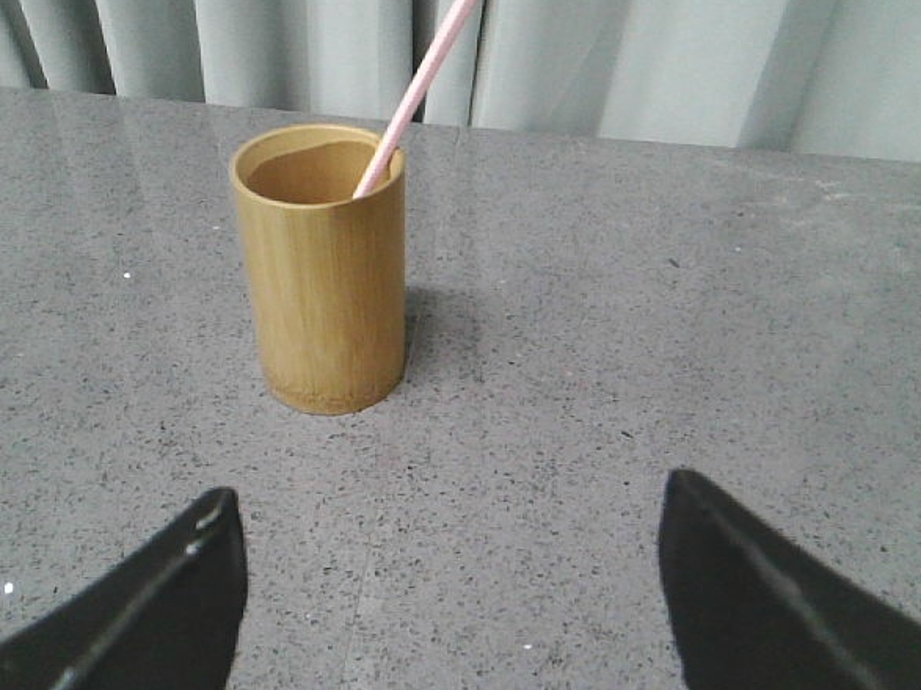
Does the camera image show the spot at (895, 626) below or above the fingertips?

below

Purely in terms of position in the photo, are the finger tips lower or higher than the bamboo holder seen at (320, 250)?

lower

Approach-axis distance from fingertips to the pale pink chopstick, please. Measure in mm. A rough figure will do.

277 millimetres

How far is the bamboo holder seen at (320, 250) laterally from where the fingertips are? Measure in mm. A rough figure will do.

left 60 millimetres

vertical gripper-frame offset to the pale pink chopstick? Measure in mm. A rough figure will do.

up 48 millimetres

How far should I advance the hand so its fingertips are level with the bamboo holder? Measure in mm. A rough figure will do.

231 millimetres

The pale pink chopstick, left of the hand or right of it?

left

